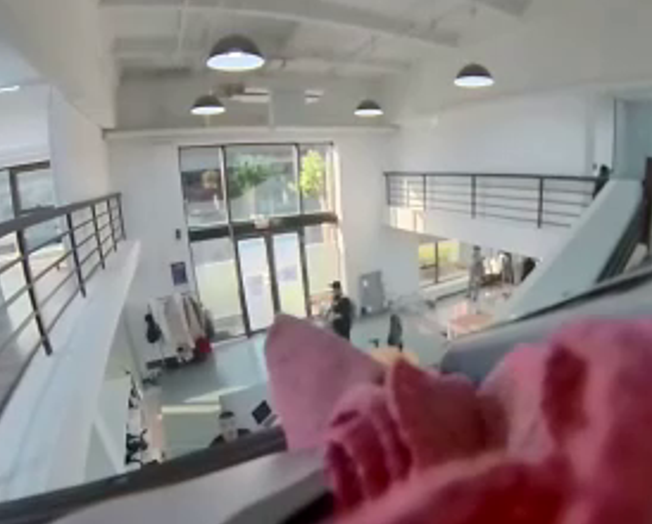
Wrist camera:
1. camera to the spot at x=205, y=79 distance pls
(in meters) Digits only.
6.23
2. camera to the spot at x=208, y=341 distance pls
(in meters) Digits only.
7.21
3. camera to the spot at x=410, y=101 distance pls
(in meters) Digits only.
6.79
4. camera to the spot at x=305, y=275 distance pls
(in meters) Digits only.
8.33
5. camera to the spot at x=163, y=437 distance pls
(in meters) Digits only.
4.91
